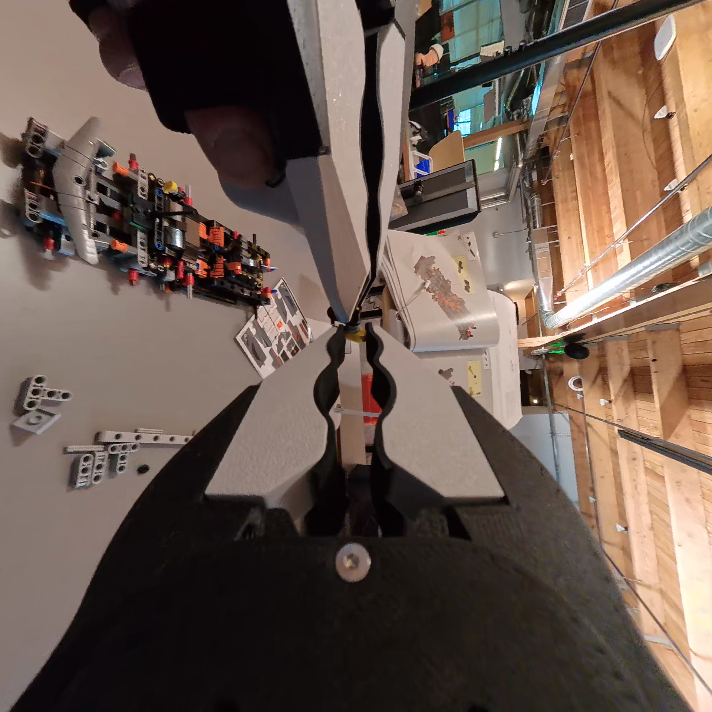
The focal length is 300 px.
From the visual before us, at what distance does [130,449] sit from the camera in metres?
0.248

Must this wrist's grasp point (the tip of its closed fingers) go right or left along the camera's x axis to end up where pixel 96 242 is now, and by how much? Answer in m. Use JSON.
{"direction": "left", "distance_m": 0.186}

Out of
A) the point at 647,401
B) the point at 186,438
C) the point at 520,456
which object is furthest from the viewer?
the point at 647,401

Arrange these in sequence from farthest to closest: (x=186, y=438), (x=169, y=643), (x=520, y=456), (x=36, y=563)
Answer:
(x=186, y=438) > (x=36, y=563) > (x=520, y=456) > (x=169, y=643)

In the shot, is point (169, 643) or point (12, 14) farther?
point (12, 14)

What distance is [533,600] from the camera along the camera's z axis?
0.149 feet

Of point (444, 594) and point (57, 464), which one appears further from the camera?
point (57, 464)

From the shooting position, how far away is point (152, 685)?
38 millimetres

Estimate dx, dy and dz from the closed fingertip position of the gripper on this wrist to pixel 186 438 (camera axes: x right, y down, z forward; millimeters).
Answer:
(-171, 98, 148)

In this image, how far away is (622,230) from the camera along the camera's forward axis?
403.6cm

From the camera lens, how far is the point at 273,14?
63mm

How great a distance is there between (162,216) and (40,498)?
226 mm

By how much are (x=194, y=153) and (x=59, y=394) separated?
0.963 ft

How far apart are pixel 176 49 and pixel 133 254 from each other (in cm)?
21.9

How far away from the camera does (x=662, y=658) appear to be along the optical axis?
13.729 ft

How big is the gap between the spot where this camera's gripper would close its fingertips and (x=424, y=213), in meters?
0.819

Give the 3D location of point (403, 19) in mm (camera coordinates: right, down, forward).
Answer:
(17, -122, 108)

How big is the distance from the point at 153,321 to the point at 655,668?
0.345 metres

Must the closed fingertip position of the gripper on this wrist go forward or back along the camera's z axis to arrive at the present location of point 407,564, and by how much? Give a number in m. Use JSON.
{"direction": "back", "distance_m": 0.103}

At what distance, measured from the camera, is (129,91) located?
280 millimetres

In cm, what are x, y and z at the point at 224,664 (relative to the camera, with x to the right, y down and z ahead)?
(-1.7, 4.1, 3.9)

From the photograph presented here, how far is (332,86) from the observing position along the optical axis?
7.7 centimetres

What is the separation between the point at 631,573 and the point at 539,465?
24.129 ft

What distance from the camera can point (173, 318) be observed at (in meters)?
0.303

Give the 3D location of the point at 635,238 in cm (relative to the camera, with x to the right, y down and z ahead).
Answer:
(357.6, -150.5, 381.8)

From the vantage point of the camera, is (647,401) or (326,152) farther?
(647,401)

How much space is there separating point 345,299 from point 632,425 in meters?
6.399
